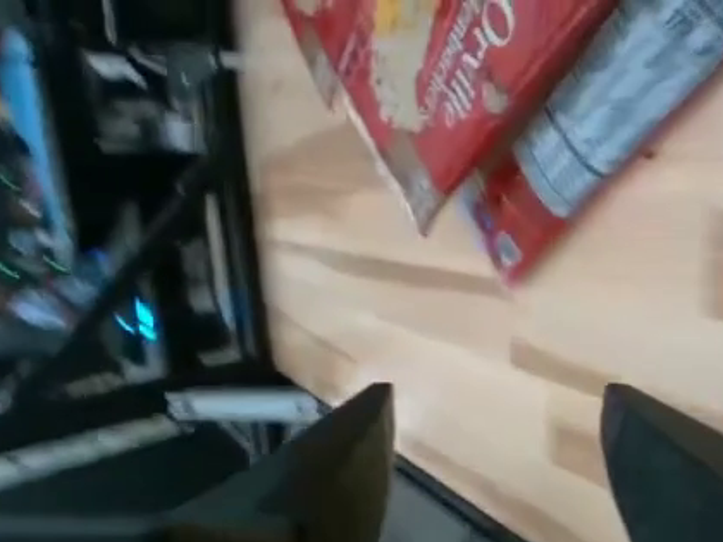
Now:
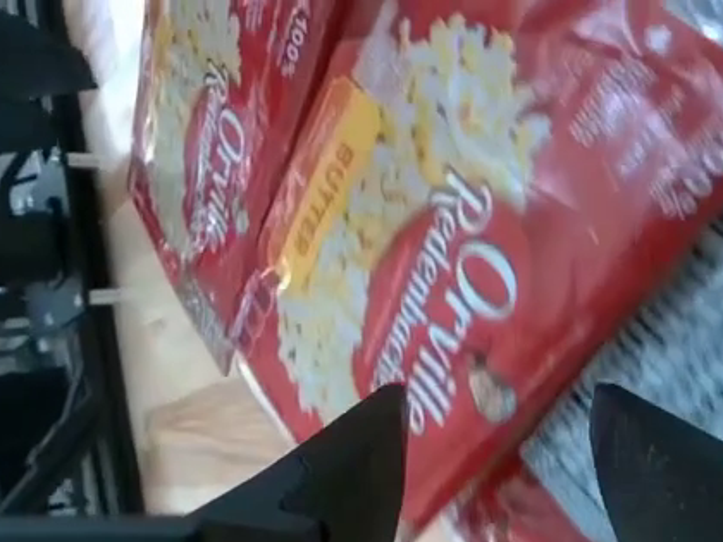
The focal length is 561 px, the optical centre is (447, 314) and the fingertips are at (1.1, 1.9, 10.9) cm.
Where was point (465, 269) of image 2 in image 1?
[487, 12]
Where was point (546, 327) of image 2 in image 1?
[531, 47]
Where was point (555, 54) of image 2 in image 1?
out of view
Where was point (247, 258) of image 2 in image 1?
[354, 7]
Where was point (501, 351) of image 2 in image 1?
[503, 67]
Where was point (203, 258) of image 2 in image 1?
[321, 11]
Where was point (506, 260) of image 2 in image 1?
[509, 5]
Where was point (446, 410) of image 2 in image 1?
[468, 110]
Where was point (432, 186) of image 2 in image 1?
out of view
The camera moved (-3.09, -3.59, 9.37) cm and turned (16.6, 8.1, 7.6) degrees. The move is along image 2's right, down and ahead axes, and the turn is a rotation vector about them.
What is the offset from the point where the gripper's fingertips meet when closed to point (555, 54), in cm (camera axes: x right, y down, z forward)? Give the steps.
Match in image 1: out of view, so can't triangulate
Depth ~ 10.3 cm
Right of the camera = (x - centre x) * depth / focal length = (555 - 447) * 10.3 / 561 = 2.0 cm
Down from the camera = (y - centre y) * depth / focal length = (54 - 314) * 10.3 / 561 = -4.8 cm
Offset = (right, down, depth) - fingertips = (2.0, -4.8, 10.3) - (1.1, 1.9, 10.9) = (0.9, -6.7, -0.6) cm
Is that point where the fingertips would close? no
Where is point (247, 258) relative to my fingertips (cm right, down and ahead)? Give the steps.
Match in image 1: (354, 7)
Lens distortion: small
With the camera's turn undone = (354, 7) rotated by (-16.6, -8.1, -7.6) degrees = (256, 205)
Disparity in y = 205 - 258 = -53 px
Pixels from centre = 205 - 314 = -109 px
Depth = (focal length * move down - pixels from centre * move ahead) / disparity = (561 * (-3.59) - (-109) * 9.37) / (-53) = (-2013.99 - (-1021.33)) / (-53) = -992.66 / (-53) = 18.7 cm
Right of the camera = (x - centre x) * depth / focal length = (247 - 447) * 18.7 / 561 = -6.7 cm
Down from the camera = (y - centre y) * depth / focal length = (258 - 314) * 18.7 / 561 = -1.9 cm
Offset = (right, down, depth) - fingertips = (-6.7, -1.9, 18.7) - (1.1, 1.9, 10.9) = (-7.8, -3.8, 7.8) cm
Is that point where the fingertips would close? no
